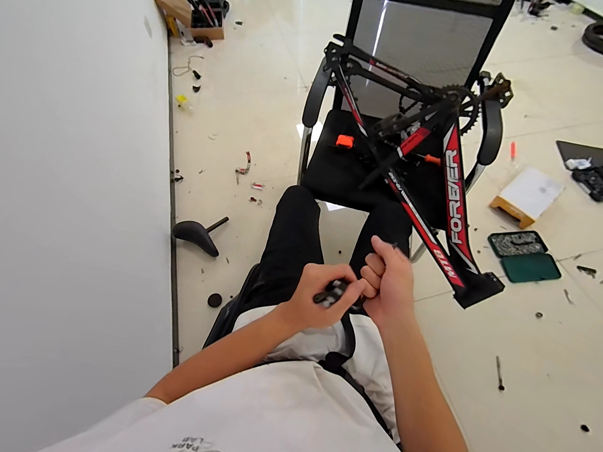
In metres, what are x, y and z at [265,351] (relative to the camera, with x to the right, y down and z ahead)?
(-0.051, 0.180, 0.371)

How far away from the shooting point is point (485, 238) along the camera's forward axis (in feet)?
4.080

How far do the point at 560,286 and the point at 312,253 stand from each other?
1.209 meters

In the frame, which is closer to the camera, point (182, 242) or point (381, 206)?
point (381, 206)

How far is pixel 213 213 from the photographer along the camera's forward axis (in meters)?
1.271

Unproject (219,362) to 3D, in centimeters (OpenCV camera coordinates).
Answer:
(-11.5, 19.2, 36.4)

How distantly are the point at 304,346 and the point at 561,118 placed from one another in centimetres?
242.3

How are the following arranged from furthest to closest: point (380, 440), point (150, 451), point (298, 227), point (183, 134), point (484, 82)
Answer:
point (183, 134) > point (484, 82) > point (298, 227) > point (380, 440) > point (150, 451)

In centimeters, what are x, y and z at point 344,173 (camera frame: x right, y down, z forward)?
(14.4, -17.4, 85.6)

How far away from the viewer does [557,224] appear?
131.1 cm

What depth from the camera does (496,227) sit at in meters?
1.248

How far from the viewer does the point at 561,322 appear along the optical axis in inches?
41.23

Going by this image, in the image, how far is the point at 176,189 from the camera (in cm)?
133.1

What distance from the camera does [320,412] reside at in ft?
1.081

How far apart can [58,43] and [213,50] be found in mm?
1293

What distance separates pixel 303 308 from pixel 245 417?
13.6 cm

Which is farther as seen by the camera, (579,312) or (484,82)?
(579,312)

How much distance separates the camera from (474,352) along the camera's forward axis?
1.043 metres

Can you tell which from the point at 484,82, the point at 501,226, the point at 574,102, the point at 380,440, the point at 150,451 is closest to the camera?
the point at 150,451

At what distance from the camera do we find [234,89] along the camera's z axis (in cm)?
177.5

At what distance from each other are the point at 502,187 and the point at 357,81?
114.2 centimetres

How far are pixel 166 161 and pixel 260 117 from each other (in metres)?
0.627

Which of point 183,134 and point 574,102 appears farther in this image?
point 574,102
